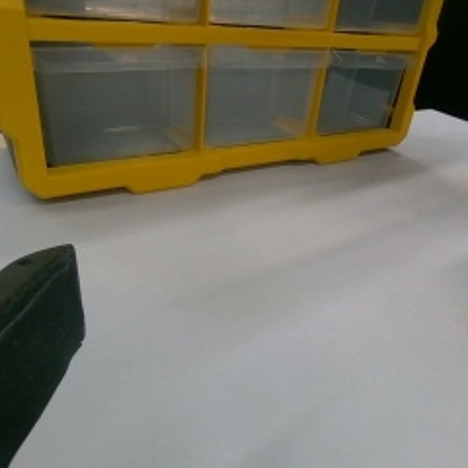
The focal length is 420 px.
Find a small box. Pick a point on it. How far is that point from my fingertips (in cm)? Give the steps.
Where the fingertips would meet: at (272, 262), depth ≈ 11.4 cm
Small box: at (116, 92), depth ≈ 30.0 cm
Ahead = object depth − fingertip depth = 30.0 − 11.4 = 18.6 cm
Right of the fingertips ≈ -9.5 cm
Down from the fingertips ≈ -10.8 cm
Straight-line distance = √(ahead² + right² + down²) = √(18.6² + (-9.5)² + (-10.8)²) = 23.5 cm
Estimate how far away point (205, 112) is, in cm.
34.1
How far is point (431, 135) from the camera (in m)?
0.56
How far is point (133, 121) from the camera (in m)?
0.32
